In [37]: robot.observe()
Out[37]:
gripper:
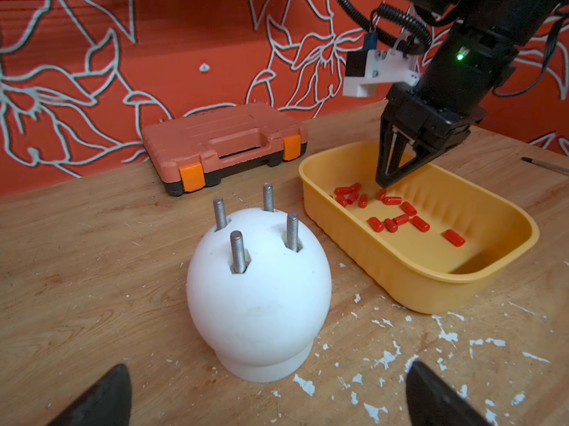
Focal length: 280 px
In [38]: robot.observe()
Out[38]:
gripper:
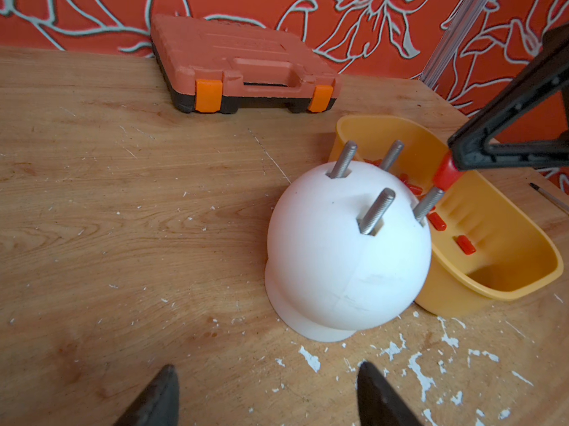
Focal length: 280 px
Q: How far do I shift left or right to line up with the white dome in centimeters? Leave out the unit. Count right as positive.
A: 4.4
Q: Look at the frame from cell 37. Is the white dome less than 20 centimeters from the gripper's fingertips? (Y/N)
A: Y
